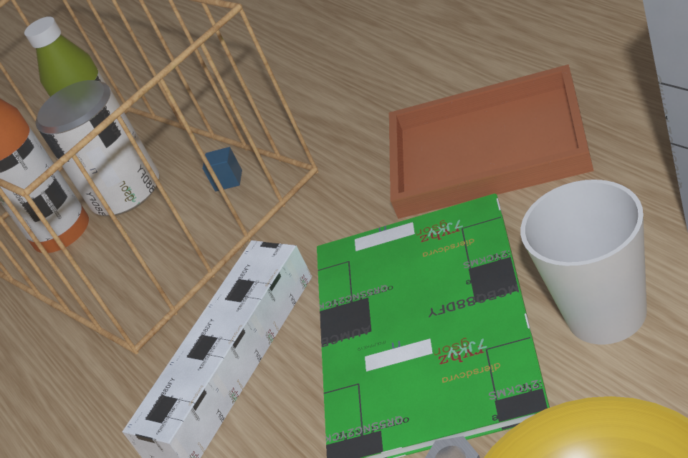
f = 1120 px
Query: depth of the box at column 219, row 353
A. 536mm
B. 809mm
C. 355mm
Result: B
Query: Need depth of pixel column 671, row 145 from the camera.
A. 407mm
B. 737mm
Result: B
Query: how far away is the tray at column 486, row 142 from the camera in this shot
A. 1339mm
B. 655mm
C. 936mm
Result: C
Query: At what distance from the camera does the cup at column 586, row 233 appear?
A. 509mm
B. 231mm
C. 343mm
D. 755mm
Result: D
